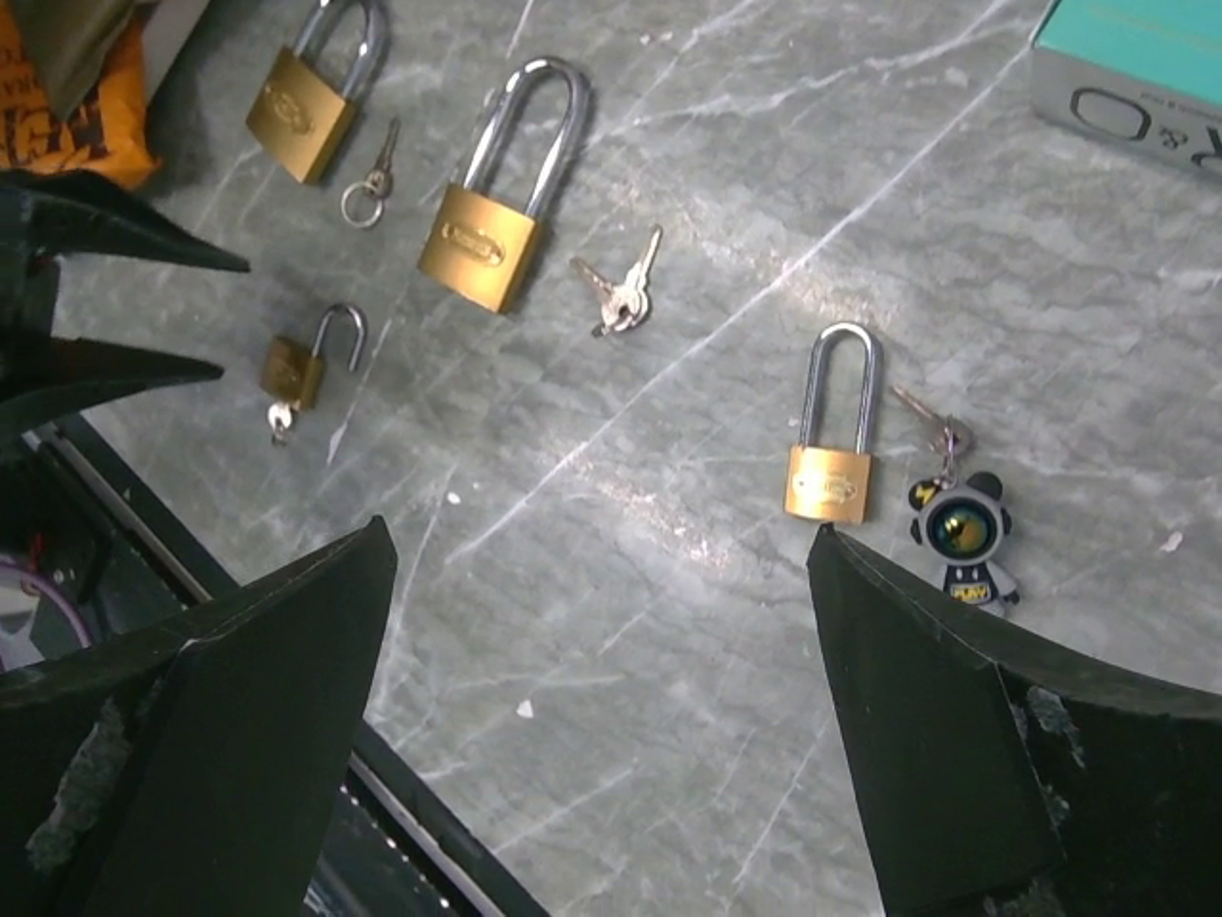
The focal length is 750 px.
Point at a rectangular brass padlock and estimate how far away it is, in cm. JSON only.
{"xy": [482, 243], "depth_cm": 34.5}
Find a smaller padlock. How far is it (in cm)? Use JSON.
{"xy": [294, 371], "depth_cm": 40.9}
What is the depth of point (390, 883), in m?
0.386
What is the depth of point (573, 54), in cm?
34.2
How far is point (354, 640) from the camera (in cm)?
12.8
